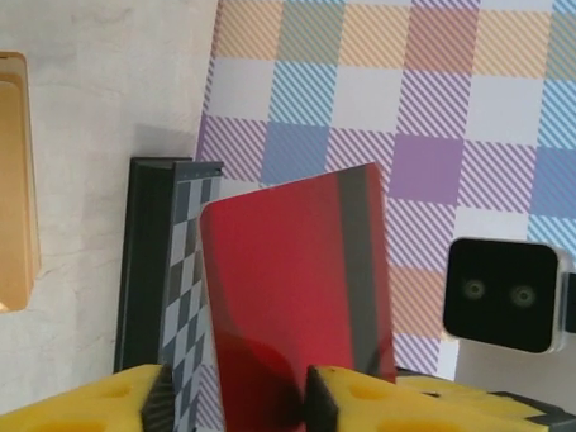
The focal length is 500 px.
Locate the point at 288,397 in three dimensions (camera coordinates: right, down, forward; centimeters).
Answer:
(0.0, 3.8, 10.6)

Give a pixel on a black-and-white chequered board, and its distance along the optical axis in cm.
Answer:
(161, 278), 44.8 cm

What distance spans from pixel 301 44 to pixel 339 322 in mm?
646

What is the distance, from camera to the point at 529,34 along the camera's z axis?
0.677 m

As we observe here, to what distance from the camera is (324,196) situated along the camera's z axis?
114mm

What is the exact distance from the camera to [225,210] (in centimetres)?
9.6

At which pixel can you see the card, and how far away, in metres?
[294,265], 0.108 metres

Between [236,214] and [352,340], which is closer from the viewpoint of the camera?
[236,214]

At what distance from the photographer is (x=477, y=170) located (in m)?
0.677

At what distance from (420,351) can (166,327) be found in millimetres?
362

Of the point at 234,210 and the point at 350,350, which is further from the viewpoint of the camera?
the point at 350,350

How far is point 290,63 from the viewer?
705 millimetres

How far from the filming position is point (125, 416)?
2.66 inches

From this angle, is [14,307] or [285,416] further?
[14,307]

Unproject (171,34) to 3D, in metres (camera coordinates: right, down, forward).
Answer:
(-0.118, -0.184, 0.491)

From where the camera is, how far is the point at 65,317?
35.5 centimetres

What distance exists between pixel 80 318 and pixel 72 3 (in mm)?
234

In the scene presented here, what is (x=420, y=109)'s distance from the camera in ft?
2.252

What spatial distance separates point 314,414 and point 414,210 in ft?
2.038
